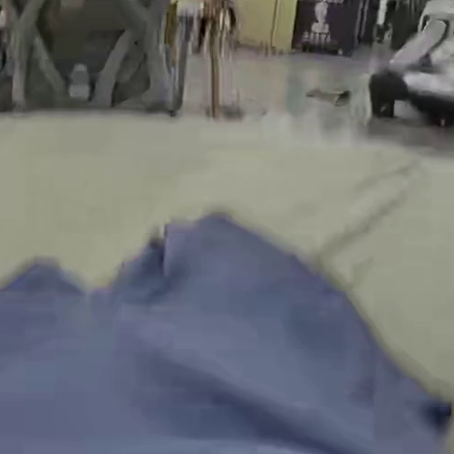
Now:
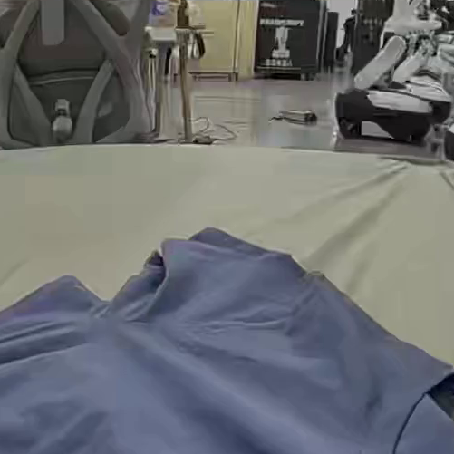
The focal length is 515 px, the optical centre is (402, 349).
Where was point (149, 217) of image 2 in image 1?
[157, 196]
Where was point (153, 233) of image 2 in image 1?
[158, 213]
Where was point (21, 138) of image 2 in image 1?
[37, 101]
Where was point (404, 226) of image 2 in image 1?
[418, 225]
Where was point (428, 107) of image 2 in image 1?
out of view
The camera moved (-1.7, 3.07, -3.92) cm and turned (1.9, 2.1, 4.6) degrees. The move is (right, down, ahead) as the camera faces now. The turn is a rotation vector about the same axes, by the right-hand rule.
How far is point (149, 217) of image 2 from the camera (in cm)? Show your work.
In image 1: (157, 196)
Lens distortion: too large to triangulate
Depth by eye ≈ 58.9 cm
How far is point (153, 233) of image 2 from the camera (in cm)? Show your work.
In image 1: (158, 213)
Lens distortion: too large to triangulate
Depth by eye ≈ 54.9 cm
